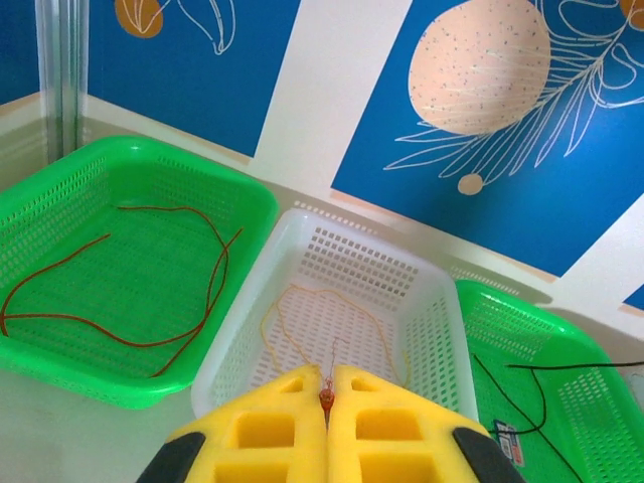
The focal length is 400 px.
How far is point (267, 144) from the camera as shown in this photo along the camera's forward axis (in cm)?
58.0

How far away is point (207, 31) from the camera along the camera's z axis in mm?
501

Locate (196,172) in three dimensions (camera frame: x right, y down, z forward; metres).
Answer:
(-0.188, -0.102, 0.590)

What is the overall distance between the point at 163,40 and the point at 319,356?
1.499 feet

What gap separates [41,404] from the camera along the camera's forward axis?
35.6 centimetres

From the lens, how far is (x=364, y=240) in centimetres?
57.5

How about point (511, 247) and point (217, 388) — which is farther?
point (511, 247)

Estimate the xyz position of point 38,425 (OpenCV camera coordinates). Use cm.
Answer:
(-24.8, 16.1, 34.3)

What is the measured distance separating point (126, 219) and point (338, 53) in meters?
0.374

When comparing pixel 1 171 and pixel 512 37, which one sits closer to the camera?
pixel 512 37

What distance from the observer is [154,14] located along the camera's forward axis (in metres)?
0.496

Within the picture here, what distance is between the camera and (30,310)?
1.360 feet

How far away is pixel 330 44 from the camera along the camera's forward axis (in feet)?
1.628

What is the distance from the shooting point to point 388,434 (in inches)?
2.87

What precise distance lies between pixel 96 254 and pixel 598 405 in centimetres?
70.0

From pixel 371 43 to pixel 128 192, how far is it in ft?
1.330

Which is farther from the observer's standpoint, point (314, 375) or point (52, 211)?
point (52, 211)
